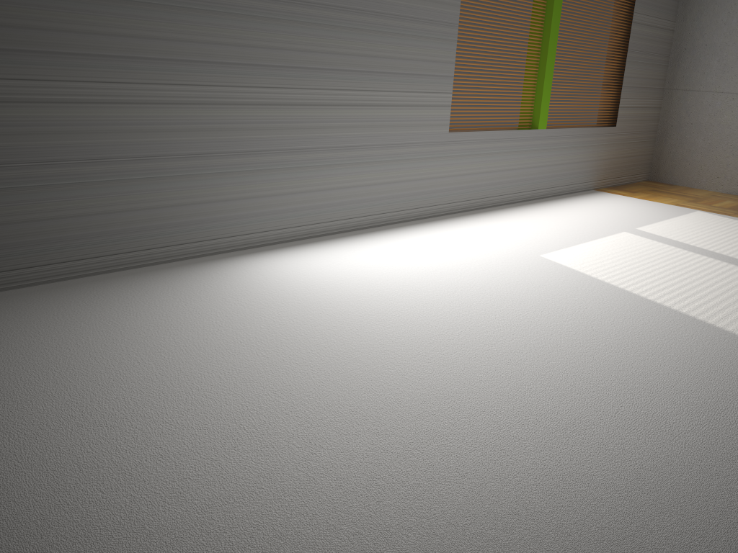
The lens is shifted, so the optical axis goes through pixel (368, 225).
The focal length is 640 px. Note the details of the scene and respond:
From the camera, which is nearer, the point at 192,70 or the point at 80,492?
the point at 80,492

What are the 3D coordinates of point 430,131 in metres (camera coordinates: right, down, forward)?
(0.46, -0.71, 4.77)

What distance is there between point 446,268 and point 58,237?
2061 millimetres

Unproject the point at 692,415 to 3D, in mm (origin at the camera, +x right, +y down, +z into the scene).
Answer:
(1135, 664, 2231)

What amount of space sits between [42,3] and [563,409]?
2.73 m

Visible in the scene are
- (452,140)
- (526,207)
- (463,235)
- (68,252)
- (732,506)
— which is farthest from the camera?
(526,207)

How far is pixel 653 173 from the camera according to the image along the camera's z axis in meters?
7.65

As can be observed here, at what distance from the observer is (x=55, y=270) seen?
309 cm

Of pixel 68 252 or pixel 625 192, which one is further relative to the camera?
pixel 625 192

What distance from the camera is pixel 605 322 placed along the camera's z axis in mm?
3047

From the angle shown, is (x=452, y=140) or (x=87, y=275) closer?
(x=87, y=275)

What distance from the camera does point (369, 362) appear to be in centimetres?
247

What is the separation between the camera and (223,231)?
12.2 feet

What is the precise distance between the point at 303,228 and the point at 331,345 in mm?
1616

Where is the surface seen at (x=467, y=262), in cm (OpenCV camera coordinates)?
(60, 22, 387)

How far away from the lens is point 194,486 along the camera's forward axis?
170 cm

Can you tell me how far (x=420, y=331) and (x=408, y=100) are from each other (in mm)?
2204

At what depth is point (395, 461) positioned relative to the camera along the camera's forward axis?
1.86 metres

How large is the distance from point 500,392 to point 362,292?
3.59 ft

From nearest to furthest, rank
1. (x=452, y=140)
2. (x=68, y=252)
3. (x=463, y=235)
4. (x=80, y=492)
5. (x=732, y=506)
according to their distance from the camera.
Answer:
(x=80, y=492), (x=732, y=506), (x=68, y=252), (x=463, y=235), (x=452, y=140)

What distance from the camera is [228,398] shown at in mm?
2145

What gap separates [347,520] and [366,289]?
5.71 ft

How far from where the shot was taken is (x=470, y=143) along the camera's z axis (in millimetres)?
5132
